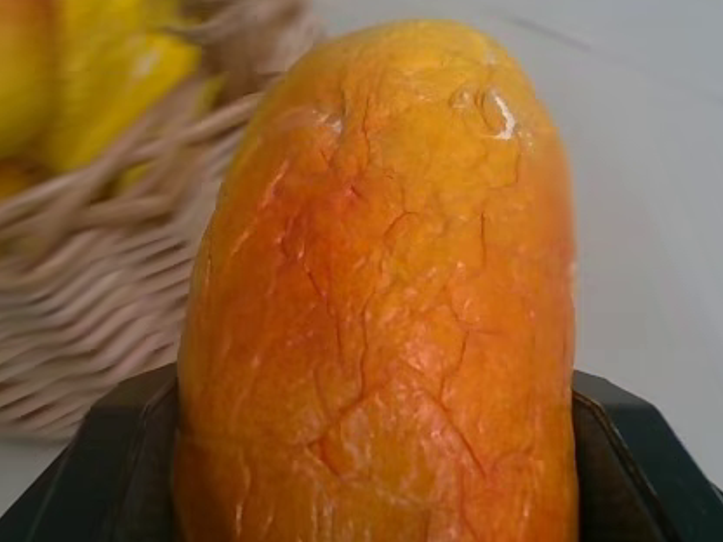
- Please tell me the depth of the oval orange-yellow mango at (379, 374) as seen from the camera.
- 66 mm.
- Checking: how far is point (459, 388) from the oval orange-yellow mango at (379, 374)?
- 8 mm.
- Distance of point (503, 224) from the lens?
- 77 mm.
